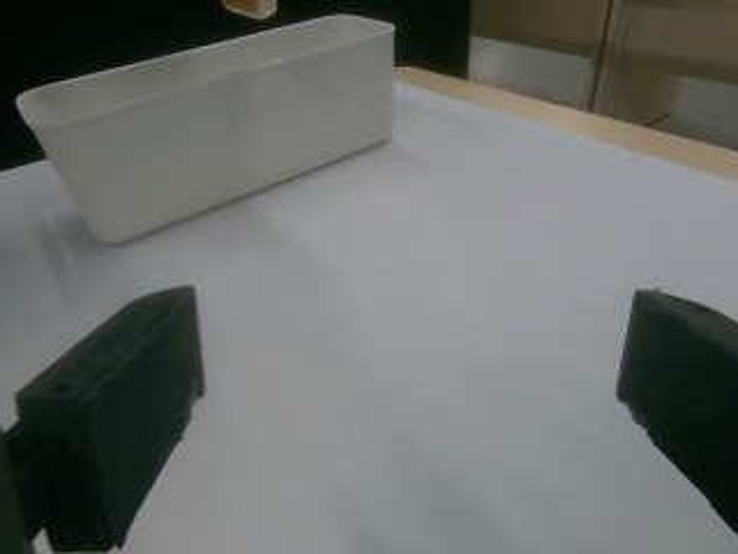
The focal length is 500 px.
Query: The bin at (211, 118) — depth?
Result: 34.3 cm
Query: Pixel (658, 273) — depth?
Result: 28.5 cm
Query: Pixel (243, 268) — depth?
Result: 32.2 cm
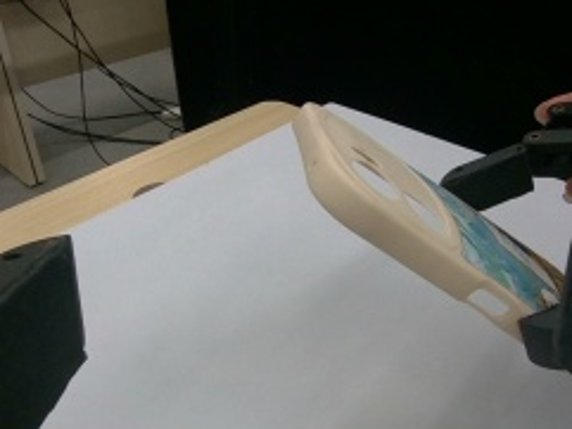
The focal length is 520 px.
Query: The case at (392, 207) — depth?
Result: 15.0 cm
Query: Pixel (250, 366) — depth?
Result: 30.5 cm
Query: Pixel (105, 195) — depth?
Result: 48.7 cm
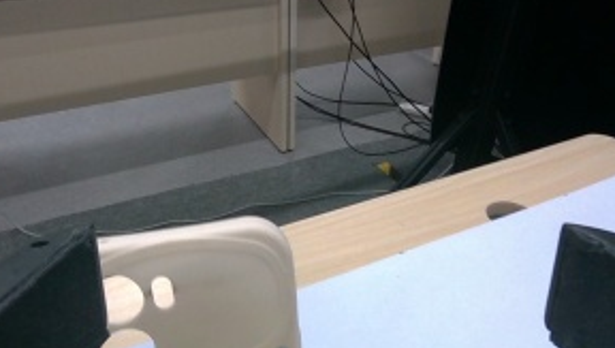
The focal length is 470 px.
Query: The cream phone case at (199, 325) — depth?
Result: 16.3 cm
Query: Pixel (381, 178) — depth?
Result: 172.2 cm
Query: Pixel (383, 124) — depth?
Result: 205.7 cm
